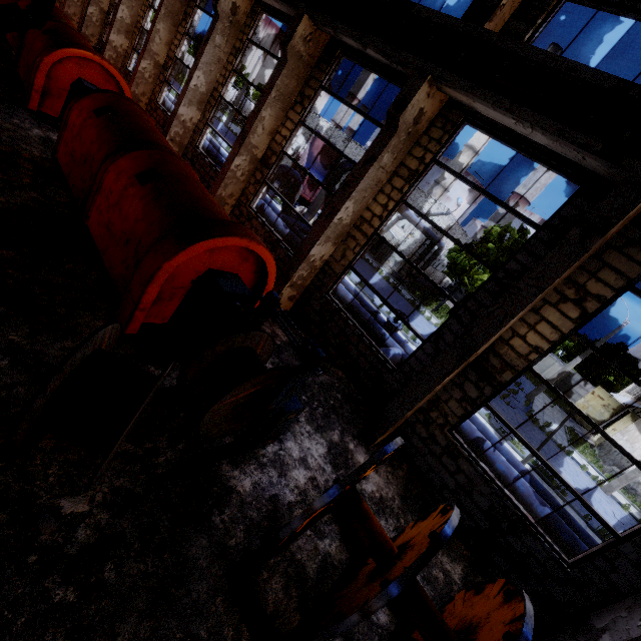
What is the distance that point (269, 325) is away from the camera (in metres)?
8.52

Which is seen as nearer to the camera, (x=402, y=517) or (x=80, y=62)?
(x=402, y=517)

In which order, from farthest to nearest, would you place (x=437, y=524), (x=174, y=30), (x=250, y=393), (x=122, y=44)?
(x=122, y=44) → (x=174, y=30) → (x=250, y=393) → (x=437, y=524)

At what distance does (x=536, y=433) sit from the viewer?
1956cm

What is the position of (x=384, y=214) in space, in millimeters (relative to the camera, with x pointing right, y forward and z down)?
(1573, 7926, -2613)

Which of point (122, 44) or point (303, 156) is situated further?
point (303, 156)

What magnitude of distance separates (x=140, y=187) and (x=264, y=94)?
19.0 feet

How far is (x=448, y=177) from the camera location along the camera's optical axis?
1917 inches

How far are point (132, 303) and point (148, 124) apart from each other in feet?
16.9

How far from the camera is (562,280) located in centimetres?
584

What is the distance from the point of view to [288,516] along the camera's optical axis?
4676 millimetres

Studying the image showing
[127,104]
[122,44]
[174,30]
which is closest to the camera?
[127,104]

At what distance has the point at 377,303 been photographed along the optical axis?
19438mm

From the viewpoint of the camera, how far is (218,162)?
1694cm

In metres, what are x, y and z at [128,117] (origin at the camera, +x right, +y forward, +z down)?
(-4.36, 7.29, -4.61)

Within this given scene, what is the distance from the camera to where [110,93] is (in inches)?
308

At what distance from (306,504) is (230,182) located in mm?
9634

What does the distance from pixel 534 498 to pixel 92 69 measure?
1758 centimetres

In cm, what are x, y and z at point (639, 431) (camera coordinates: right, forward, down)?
(2393, 2405, 830)

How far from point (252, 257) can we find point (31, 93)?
9.12 meters

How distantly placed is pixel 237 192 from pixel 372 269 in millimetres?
18127

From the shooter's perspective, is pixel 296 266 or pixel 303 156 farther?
pixel 303 156

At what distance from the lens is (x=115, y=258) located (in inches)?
233
